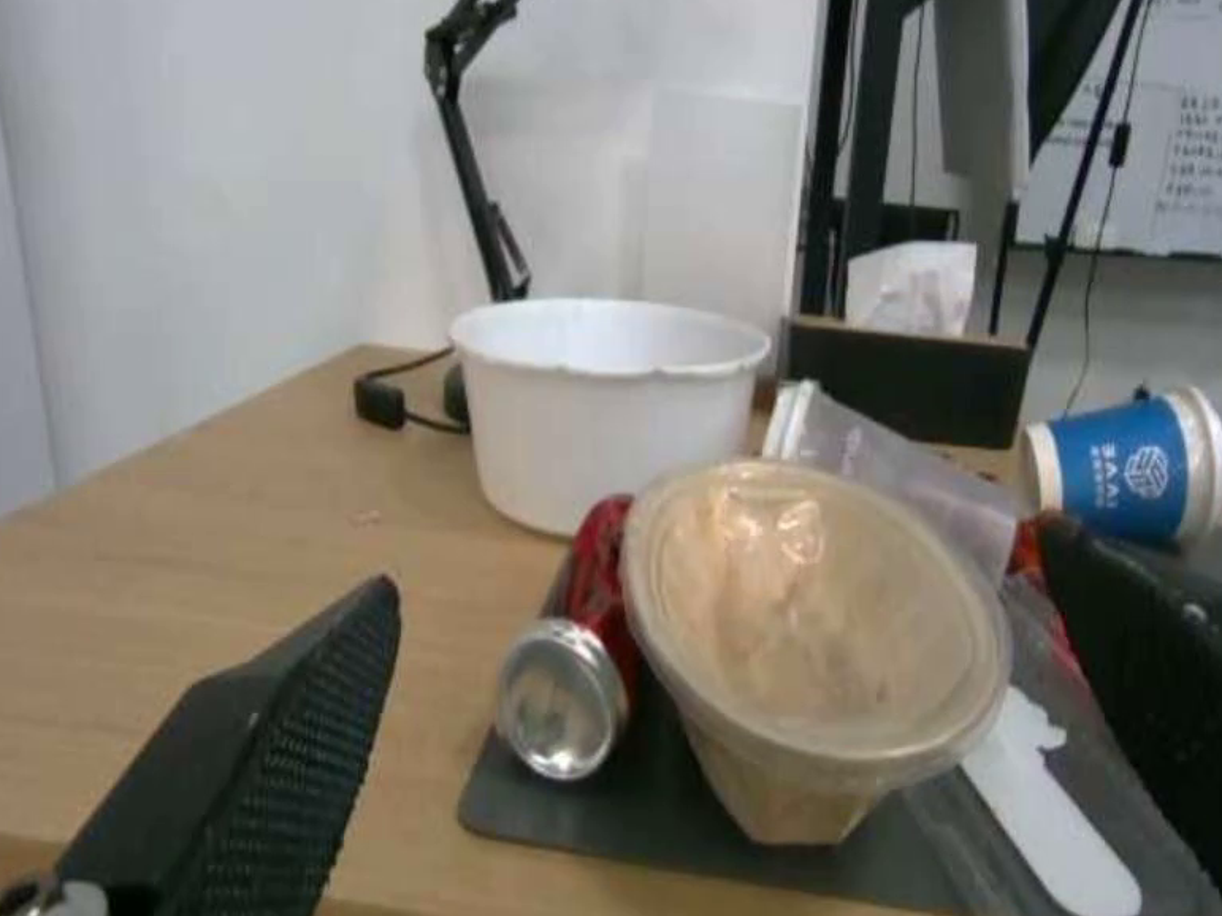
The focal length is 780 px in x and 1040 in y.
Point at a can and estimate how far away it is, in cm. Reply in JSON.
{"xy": [571, 669], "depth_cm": 28.2}
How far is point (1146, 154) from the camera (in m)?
2.355
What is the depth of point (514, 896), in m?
0.257
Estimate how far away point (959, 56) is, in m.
1.400
